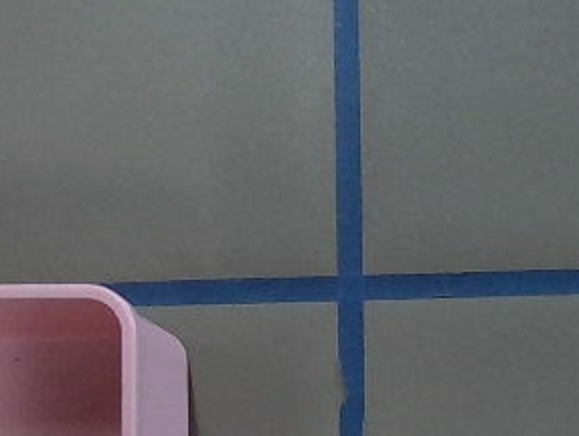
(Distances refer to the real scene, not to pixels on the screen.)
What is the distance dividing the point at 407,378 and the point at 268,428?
0.195 feet

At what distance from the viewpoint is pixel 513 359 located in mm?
364

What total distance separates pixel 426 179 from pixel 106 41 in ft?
0.477

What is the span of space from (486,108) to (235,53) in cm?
10.6

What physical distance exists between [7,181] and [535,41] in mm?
225

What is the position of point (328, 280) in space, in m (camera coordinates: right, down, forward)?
(0.016, 0.025, 0.378)

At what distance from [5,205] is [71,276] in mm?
41

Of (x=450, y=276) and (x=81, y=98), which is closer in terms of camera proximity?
(x=450, y=276)

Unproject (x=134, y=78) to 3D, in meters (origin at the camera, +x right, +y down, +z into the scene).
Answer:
(-0.064, -0.057, 0.400)

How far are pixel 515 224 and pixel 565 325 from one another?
45 mm

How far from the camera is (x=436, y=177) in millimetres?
379

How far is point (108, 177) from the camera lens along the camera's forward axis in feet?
1.294

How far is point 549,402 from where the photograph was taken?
360 mm

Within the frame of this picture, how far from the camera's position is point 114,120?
1.306 ft

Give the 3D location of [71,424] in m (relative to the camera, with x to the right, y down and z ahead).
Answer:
(-0.088, 0.083, 0.377)

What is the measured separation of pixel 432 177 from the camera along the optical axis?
38.0 centimetres

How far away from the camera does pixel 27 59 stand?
0.406m

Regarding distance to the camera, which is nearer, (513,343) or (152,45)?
(513,343)

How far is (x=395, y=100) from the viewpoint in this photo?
38.6 centimetres

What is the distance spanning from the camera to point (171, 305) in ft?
1.256
